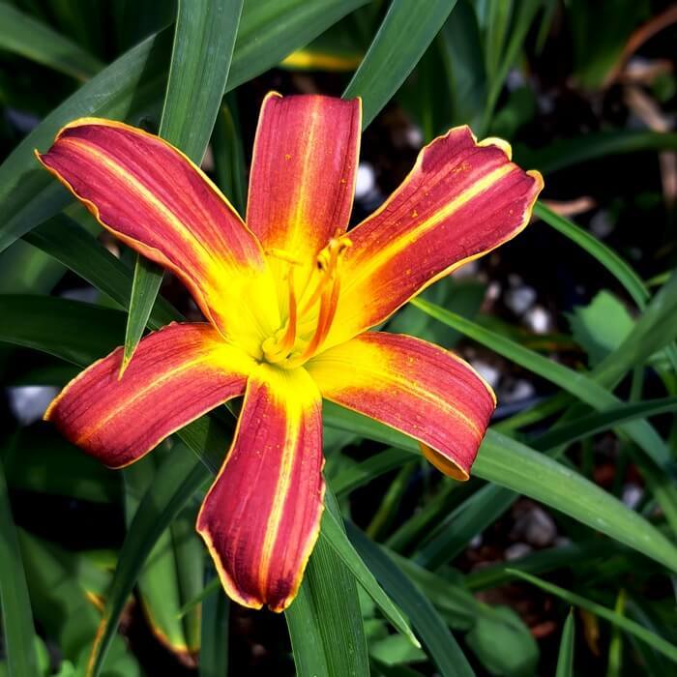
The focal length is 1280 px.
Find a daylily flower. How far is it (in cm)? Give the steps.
Location: (285, 313)
Endpoints: (200, 530), (359, 101)
Size in pixels = √((359 − 200)² + (530 − 101)²) = 458 px
Actual size ≈ 11.4 cm
Depth = focal length × actual size ÷ size in pixels = 1280 × 11.4 ÷ 458 = 31.9 cm
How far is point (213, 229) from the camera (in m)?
0.320
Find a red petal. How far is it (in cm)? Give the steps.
Location: (269, 490)
Endpoints: (250, 606), (286, 370)
Size in pixels = √((286 − 250)² + (606 − 370)²) = 239 px
Actual size ≈ 5.4 cm
Depth = focal length × actual size ÷ size in pixels = 1280 × 5.4 ÷ 239 = 28.9 cm
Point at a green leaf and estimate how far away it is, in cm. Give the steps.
Location: (556, 376)
Endpoints: (415, 299), (672, 459)
Size in pixels = √((672 − 415)² + (459 − 299)²) = 303 px
Actual size ≈ 9.4 cm
Depth = focal length × actual size ÷ size in pixels = 1280 × 9.4 ÷ 303 = 39.7 cm
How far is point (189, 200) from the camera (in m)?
0.314
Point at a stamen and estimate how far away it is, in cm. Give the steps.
Location: (289, 335)
Endpoints: (275, 362), (293, 266)
Size in pixels = √((293 − 275)² + (362 − 266)²) = 98 px
Actual size ≈ 2.5 cm
Depth = focal length × actual size ÷ size in pixels = 1280 × 2.5 ÷ 98 = 32.7 cm
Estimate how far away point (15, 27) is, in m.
0.387
